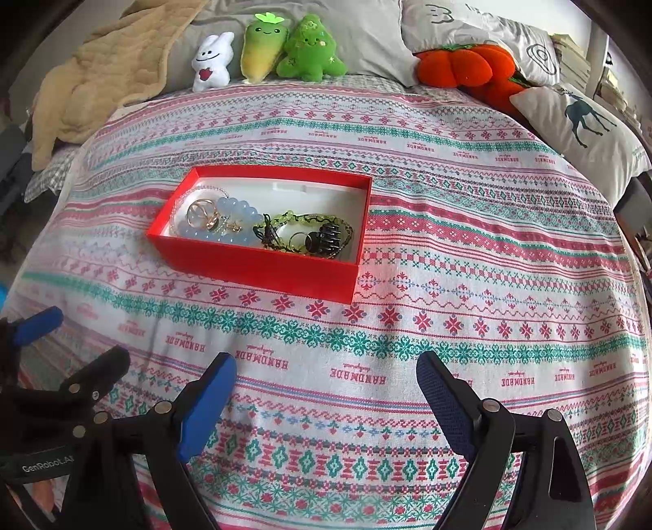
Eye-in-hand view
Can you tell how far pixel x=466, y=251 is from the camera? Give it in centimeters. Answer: 22.2
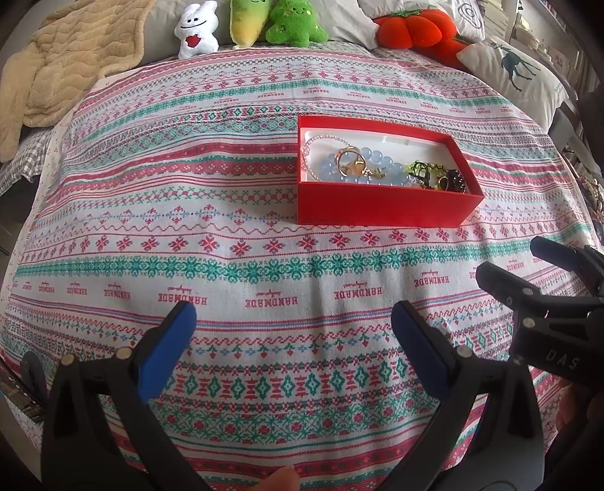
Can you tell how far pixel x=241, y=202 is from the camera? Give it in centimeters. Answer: 21.9
